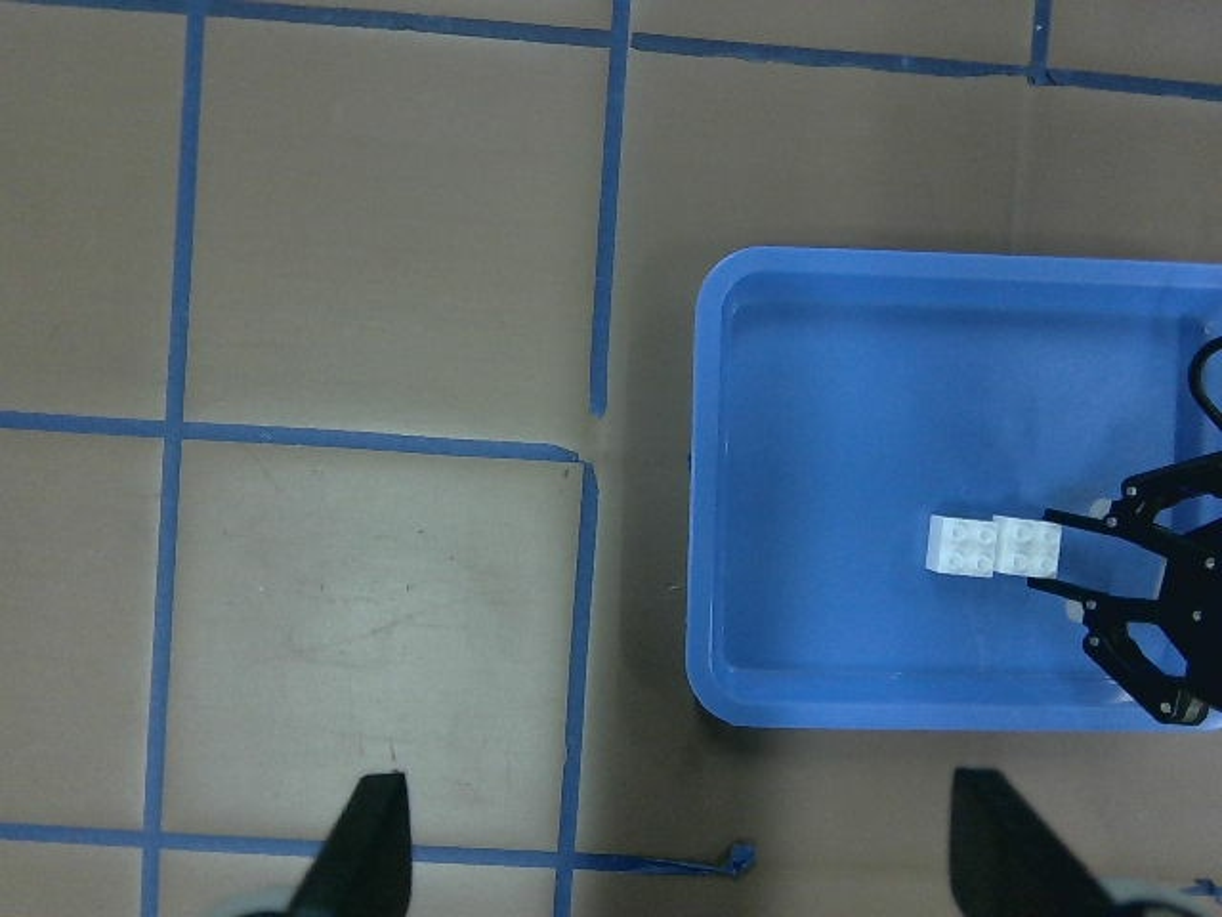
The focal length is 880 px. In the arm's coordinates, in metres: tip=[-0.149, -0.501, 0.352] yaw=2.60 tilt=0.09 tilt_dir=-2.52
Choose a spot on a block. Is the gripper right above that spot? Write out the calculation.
Block: pixel (961, 543)
Going straight down, the gripper lands at: (617, 544)
Error right in the image ≈ 0.195 m
Error up in the image ≈ 0.000 m
Image right, in the arm's axes = (cos(yaw), sin(yaw)) = (cos(2.60), sin(2.60)) = (-0.857, 0.516)
Image up, in the arm's axes = (-sin(yaw), cos(yaw)) = (-0.516, -0.857)
Move = error right × image right + error up × image up = 0.195 × (-0.857, 0.516) + 0.000 × (-0.516, -0.857) = (-0.167, 0.101) m
Target = tip + move = (-0.149, -0.501) + (-0.167, 0.101) = (-0.316, -0.400) m
Distance to move = √((-0.167)² + 0.101²) = 0.195 m
Lined up (within 0.02 m)? 0.195 ≥ 0.02, so no
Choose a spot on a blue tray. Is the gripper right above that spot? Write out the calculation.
Blue tray: pixel (881, 390)
Going straight down, the gripper lands at: (617, 544)
Error right in the image ≈ 0.155 m
Error up in the image ≈ 0.089 m
Image right, in the arm's axes = (cos(yaw), sin(yaw)) = (cos(2.60), sin(2.60)) = (-0.857, 0.516)
Image up, in the arm's axes = (-sin(yaw), cos(yaw)) = (-0.516, -0.857)
Move = error right × image right + error up × image up = 0.155 × (-0.857, 0.516) + 0.089 × (-0.516, -0.857) = (-0.179, 0.004) m
Target = tip + move = (-0.149, -0.501) + (-0.179, 0.004) = (-0.328, -0.497) m
Distance to move = √((-0.179)² + 0.004²) = 0.179 m
Lined up (within 0.02 m)? 0.179 ≥ 0.02, so no
